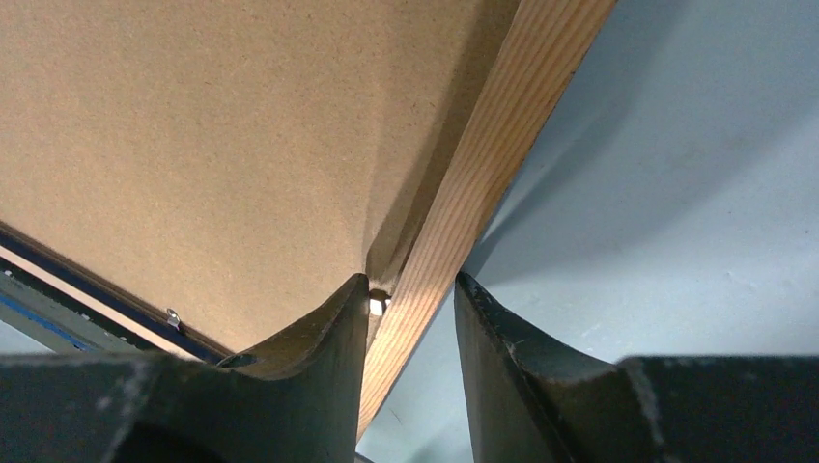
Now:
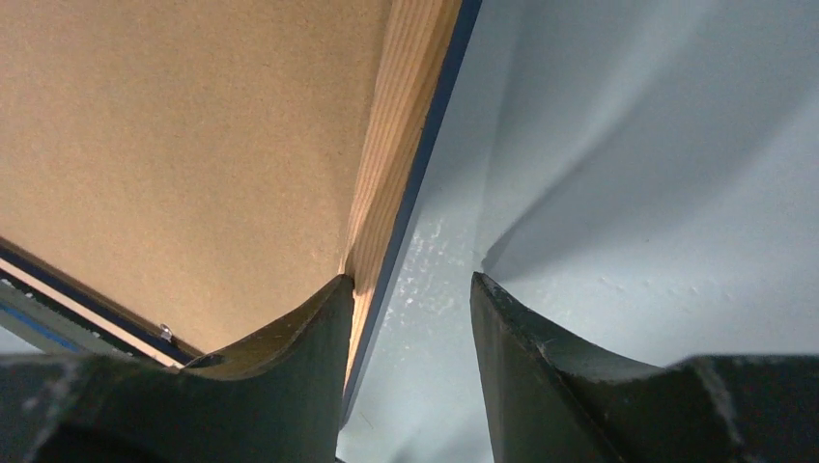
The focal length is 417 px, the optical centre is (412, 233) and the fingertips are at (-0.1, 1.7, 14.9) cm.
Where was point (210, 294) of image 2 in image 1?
[231, 276]
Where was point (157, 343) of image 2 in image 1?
[163, 331]
